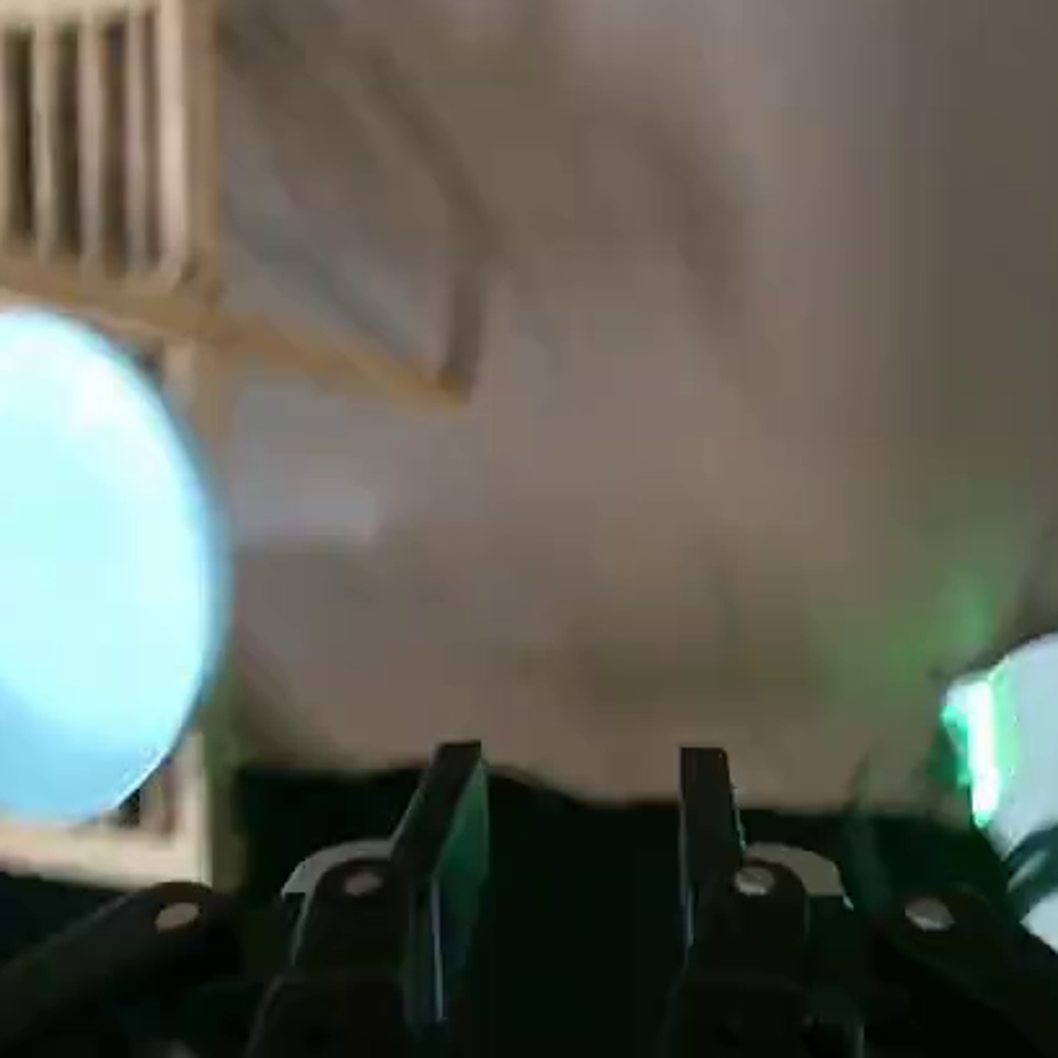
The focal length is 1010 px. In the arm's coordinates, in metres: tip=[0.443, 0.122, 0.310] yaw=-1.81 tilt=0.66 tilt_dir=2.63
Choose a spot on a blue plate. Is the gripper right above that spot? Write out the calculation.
Blue plate: at (42, 534)
Spot straight below the gripper: (783, 34)
Gap right in the picture: about -0.257 m
Gap up in the picture: about -0.141 m
Picture right, in the arm's axes = (cos(yaw), sin(yaw)) = (cos(-1.81), sin(-1.81)) = (-0.237, -0.972)
Picture up, in the arm's axes = (-sin(yaw), cos(yaw)) = (0.972, -0.237)
Move = gap right * picture right + gap up * picture up = -0.257 * (-0.237, -0.972) + (-0.141) * (0.972, -0.237) = (-0.076, 0.283) m
New position = tip + move = (0.443, 0.122) + (-0.076, 0.283) = (0.367, 0.405) m
Distance to move = sqrt((-0.076)^2 + 0.283^2) = 0.293 m
Lined up (within 0.02 m)? 0.293 >= 0.02, so no
